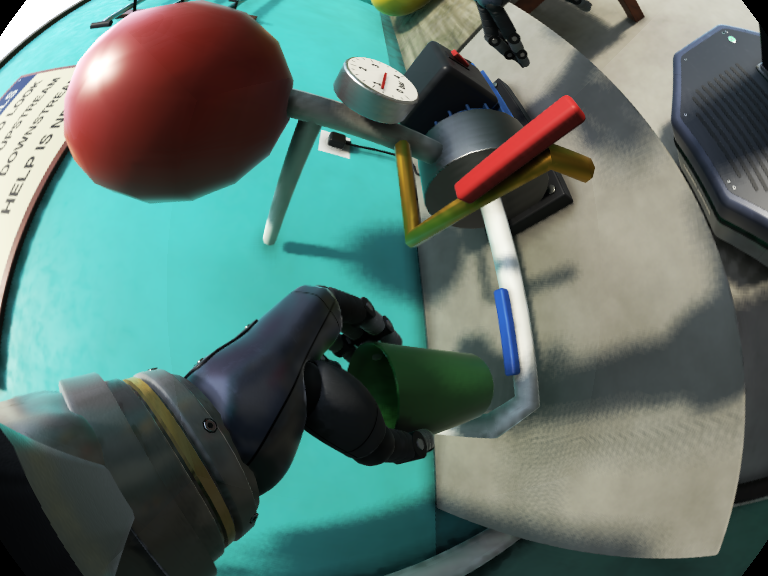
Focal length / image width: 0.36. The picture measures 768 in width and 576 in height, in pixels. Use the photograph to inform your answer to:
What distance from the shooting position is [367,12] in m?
1.153

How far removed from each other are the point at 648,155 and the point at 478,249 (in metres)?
0.305

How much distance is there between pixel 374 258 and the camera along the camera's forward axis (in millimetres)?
538

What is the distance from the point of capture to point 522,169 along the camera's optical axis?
0.393 feet

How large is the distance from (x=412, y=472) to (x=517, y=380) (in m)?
0.331

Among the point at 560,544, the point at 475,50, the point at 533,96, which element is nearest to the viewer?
the point at 560,544

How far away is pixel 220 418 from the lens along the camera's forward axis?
5.8 cm

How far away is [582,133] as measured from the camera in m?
0.266

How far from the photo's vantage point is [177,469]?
1.47 inches

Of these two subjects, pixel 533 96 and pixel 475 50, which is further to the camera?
pixel 475 50

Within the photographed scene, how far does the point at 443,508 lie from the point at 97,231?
0.794 meters

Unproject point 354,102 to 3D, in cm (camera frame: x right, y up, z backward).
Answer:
(-2.3, 14.2, -17.9)

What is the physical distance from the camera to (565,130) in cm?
8.9

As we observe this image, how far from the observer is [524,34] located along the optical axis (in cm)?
32.8

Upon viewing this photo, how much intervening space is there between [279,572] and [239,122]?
585mm

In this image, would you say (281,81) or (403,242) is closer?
(281,81)

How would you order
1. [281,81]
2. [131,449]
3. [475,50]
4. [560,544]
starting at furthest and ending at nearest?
[475,50]
[560,544]
[281,81]
[131,449]

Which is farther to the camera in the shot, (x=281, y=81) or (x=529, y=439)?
(x=529, y=439)

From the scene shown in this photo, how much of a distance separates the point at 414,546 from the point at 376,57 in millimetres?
1563

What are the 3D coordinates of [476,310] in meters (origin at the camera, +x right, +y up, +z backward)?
(0.149, -0.036, -0.428)

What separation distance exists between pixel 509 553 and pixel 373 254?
74.7cm

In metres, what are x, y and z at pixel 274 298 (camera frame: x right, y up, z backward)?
(-0.174, -0.017, -0.417)

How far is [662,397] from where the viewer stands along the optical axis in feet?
0.531
